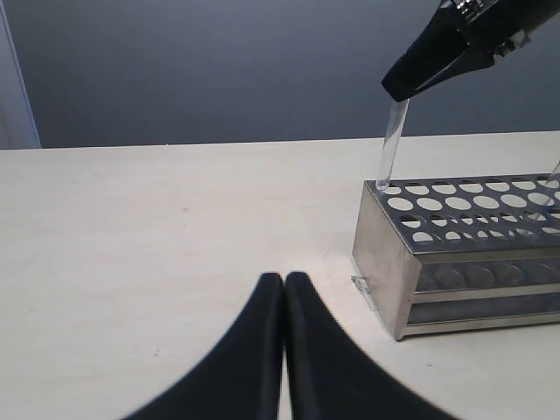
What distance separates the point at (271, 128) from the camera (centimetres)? Depth: 100.4 centimetres.
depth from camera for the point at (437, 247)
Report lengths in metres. I'd say 0.329 metres.
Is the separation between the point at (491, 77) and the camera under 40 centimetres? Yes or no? no
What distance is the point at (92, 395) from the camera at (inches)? I'd estimate 12.0 inches.
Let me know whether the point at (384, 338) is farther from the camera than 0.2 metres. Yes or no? yes
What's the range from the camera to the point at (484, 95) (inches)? The depth is 40.4 inches.
